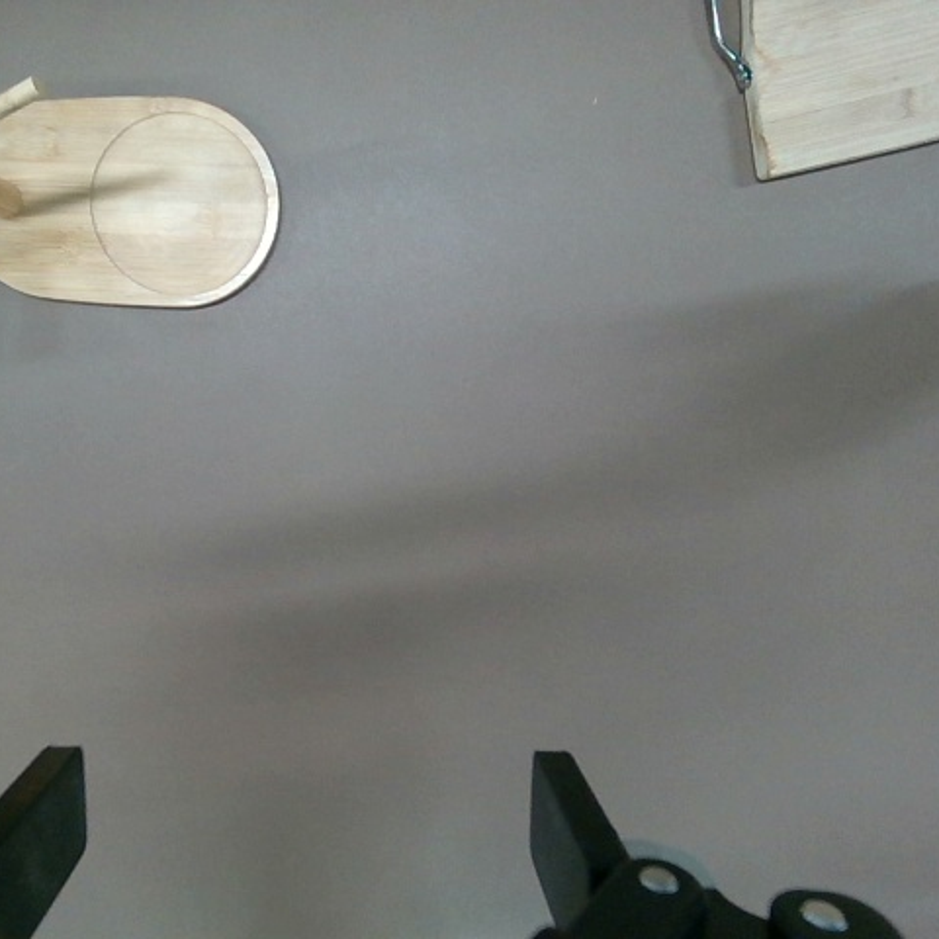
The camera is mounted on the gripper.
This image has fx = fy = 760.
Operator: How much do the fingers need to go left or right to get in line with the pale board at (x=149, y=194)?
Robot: 13.1 centimeters left
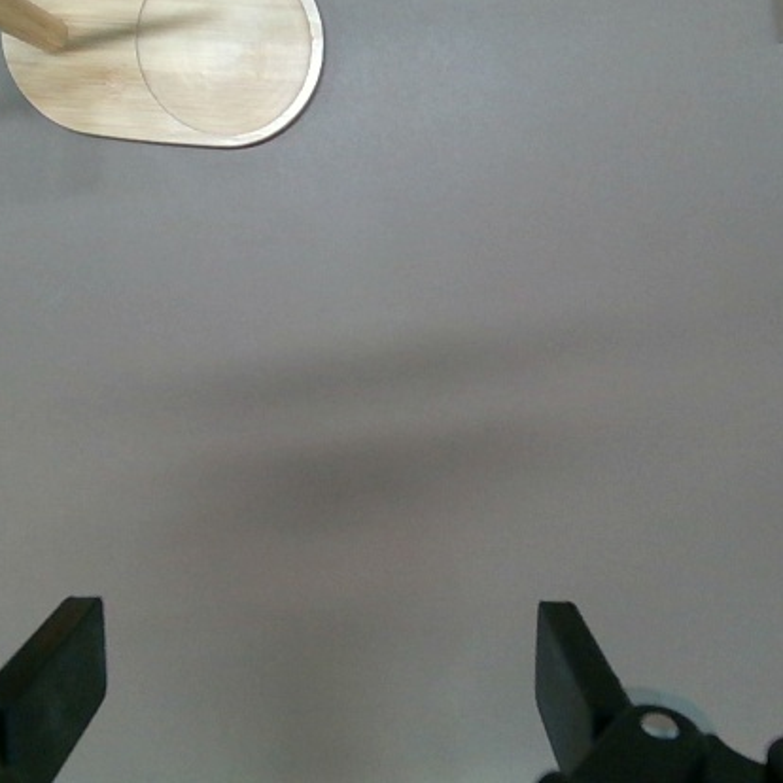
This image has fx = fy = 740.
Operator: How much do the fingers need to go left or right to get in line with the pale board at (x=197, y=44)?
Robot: 10.7 centimeters left
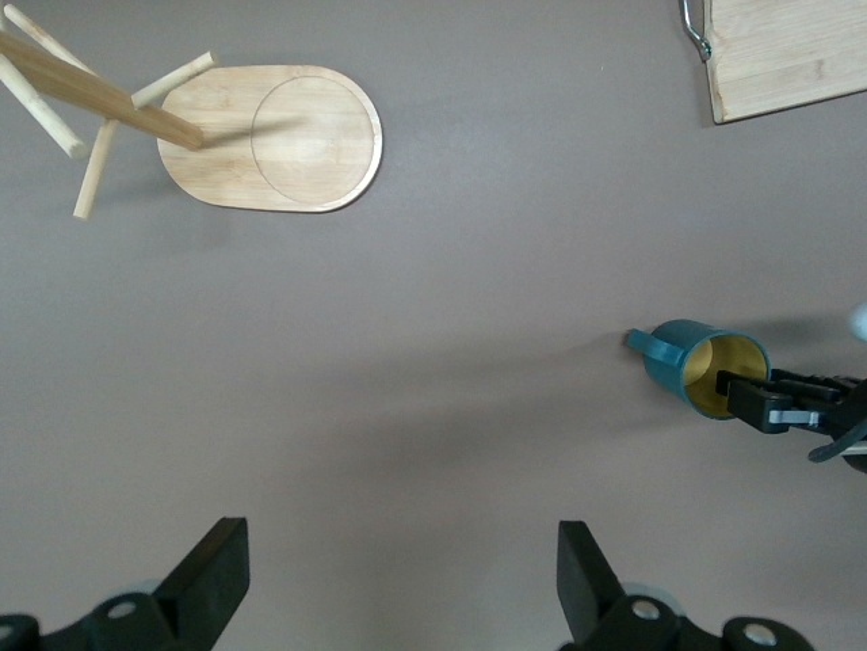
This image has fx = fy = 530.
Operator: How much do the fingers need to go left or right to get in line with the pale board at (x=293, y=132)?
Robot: 13.0 centimeters left
